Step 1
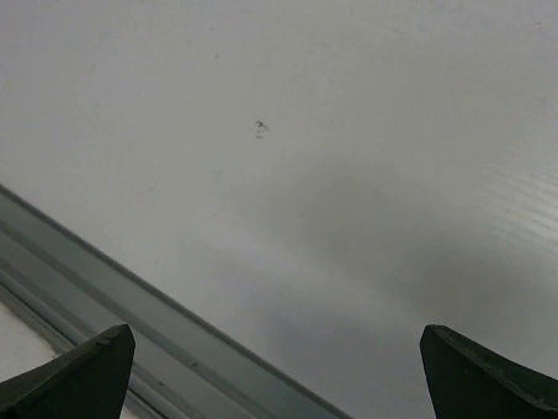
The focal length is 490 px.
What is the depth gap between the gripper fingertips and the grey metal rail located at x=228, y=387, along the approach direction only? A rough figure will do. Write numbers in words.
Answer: Five centimetres
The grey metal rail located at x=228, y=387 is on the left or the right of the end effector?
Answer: Left
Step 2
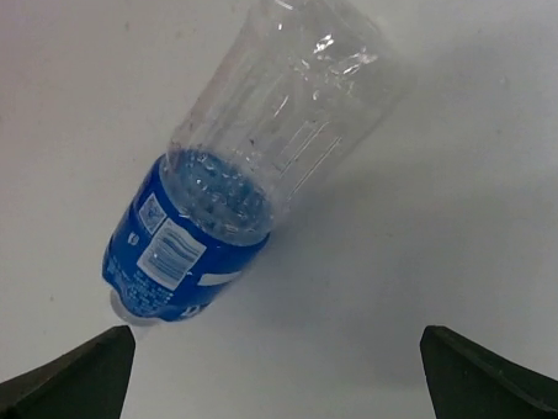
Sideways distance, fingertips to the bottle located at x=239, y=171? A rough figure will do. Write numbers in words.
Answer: Two centimetres left
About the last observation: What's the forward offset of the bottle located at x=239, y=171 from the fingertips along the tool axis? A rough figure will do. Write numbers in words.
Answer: Eleven centimetres
